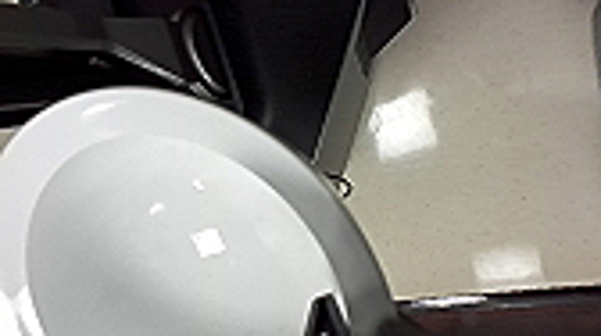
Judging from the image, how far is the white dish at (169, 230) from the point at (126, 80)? 11.6 in.
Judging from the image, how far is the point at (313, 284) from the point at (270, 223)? 1.2 in.
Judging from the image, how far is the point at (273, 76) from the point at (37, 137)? 12.7 in.
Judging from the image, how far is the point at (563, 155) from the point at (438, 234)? 11.4 in.
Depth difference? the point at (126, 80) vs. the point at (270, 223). 9.7 in.
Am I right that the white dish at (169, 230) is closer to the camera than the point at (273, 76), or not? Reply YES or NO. YES.
